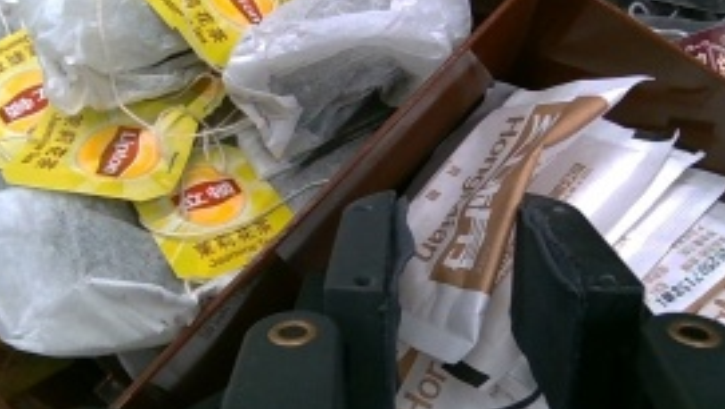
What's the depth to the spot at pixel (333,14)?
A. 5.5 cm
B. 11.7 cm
B.
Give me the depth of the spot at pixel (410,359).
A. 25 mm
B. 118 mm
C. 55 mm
B.
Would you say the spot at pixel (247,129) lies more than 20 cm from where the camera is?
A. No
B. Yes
A.
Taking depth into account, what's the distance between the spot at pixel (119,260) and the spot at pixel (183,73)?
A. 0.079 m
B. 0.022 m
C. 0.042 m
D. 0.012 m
C.
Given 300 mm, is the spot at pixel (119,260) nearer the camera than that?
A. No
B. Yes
B.
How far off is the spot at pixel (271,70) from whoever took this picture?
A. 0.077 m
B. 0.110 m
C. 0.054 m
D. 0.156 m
B.
